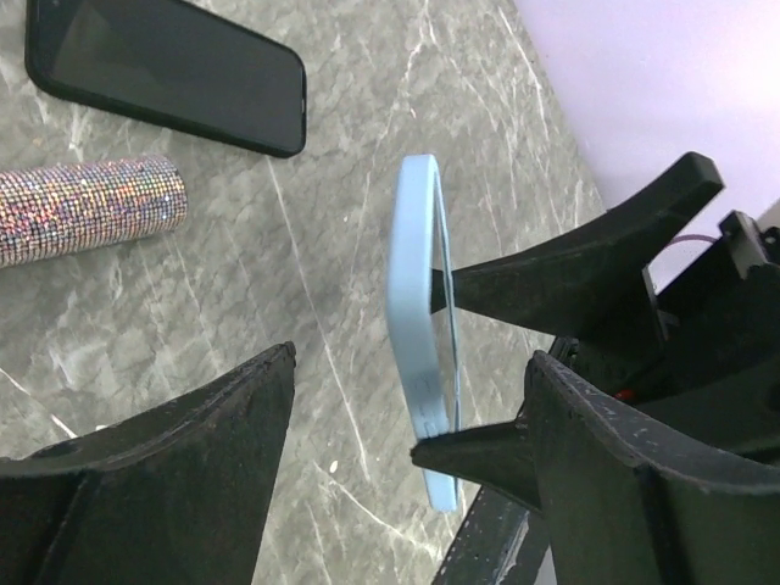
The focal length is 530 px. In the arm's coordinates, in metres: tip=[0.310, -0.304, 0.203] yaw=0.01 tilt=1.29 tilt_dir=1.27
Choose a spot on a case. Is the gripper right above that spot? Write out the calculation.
Case: pixel (421, 329)
Going straight down, the gripper lands at: (408, 357)
Offset right in the picture ≈ -0.005 m, ignoring height (the point only appears right of the landing spot because of the viewpoint)
Offset up in the picture ≈ 0.006 m
Picture right, in the arm's axes = (cos(yaw), sin(yaw)) = (cos(0.01), sin(0.01)) = (1.000, 0.010)
Picture up, in the arm's axes = (-sin(yaw), cos(yaw)) = (-0.010, 1.000)
Move = offset right × picture right + offset up × picture up = -0.005 × (1.000, 0.010) + 0.006 × (-0.010, 1.000) = (-0.005, 0.006) m
New position = tip + move = (0.310, -0.304) + (-0.005, 0.006) = (0.305, -0.298) m
Length of the move = √((-0.005)² + 0.006²) = 0.008 m
Lined up (within 0.02 m)? 0.008 < 0.02, so yes
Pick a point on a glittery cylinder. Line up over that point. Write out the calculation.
Glittery cylinder: pixel (37, 219)
Going straight down, the gripper lands at: (408, 357)
Offset right in the picture ≈ -0.073 m
Offset up in the picture ≈ 0.063 m
Picture right, in the arm's axes = (cos(yaw), sin(yaw)) = (cos(0.01), sin(0.01)) = (1.000, 0.010)
Picture up, in the arm's axes = (-sin(yaw), cos(yaw)) = (-0.010, 1.000)
Move = offset right × picture right + offset up × picture up = -0.073 × (1.000, 0.010) + 0.063 × (-0.010, 1.000) = (-0.074, 0.062) m
New position = tip + move = (0.310, -0.304) + (-0.074, 0.062) = (0.236, -0.242) m
Length of the move = √((-0.074)² + 0.062²) = 0.097 m
Lined up before moving (within 0.02 m)? 0.097 ≥ 0.02, so no
